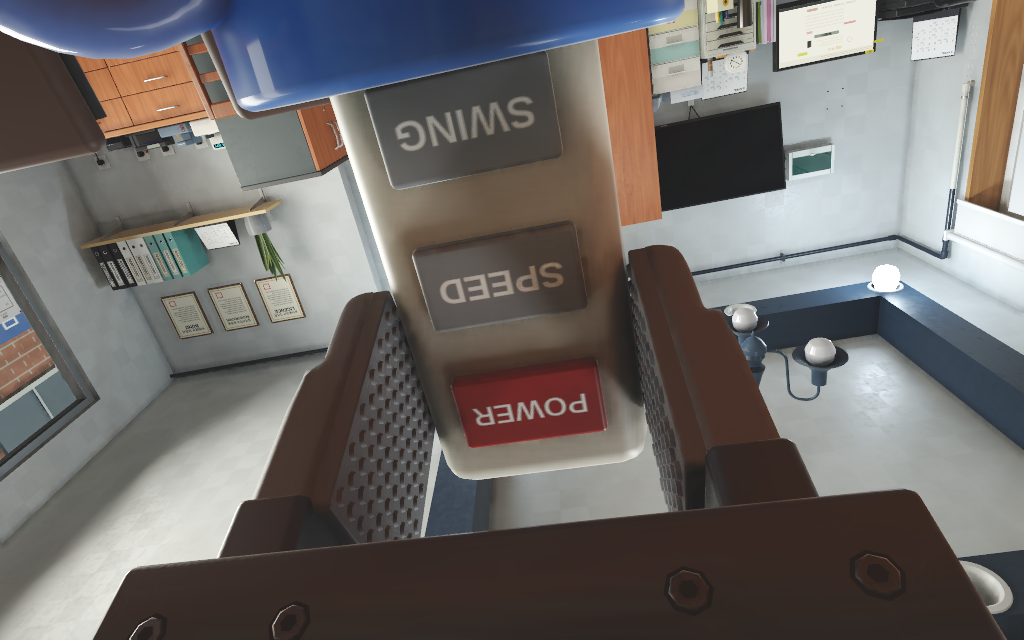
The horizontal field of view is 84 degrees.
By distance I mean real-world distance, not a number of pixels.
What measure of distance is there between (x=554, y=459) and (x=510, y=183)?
0.213ft

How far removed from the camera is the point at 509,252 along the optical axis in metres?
0.11

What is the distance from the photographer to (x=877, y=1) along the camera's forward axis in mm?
3052

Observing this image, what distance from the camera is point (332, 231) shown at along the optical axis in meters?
3.88

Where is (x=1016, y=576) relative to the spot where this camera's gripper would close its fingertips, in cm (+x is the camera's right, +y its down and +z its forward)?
(144.4, 73.2, 150.8)

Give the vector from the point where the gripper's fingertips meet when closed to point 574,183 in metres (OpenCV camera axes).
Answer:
(0.009, -0.028, -0.026)

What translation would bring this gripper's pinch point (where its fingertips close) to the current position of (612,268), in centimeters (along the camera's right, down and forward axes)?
(1.8, -1.4, -1.8)

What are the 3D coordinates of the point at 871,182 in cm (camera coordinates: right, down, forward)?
(239.8, -91.7, 381.3)

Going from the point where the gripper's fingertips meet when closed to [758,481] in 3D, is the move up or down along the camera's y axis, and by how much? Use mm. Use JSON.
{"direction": "down", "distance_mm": 16}

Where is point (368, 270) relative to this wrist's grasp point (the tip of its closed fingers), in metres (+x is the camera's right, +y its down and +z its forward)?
(-1.007, -0.350, 3.869)

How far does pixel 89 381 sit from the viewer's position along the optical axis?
362.1 centimetres

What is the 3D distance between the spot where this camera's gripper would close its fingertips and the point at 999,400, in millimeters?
3122

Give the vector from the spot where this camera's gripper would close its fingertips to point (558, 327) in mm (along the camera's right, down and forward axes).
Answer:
(7, -2, -13)

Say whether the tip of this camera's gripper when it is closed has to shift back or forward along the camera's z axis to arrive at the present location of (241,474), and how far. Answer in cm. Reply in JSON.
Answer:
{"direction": "forward", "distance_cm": 293.3}

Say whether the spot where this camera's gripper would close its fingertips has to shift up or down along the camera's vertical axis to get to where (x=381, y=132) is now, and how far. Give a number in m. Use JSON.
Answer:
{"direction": "up", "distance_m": 0.036}

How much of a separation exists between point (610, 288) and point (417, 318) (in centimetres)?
4.0

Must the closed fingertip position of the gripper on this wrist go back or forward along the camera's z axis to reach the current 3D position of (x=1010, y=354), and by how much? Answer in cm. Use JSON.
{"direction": "forward", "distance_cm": 240.0}

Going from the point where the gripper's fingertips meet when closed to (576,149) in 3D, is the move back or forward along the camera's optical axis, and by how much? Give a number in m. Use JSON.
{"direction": "back", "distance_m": 0.029}

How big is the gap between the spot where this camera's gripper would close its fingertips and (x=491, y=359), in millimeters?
12
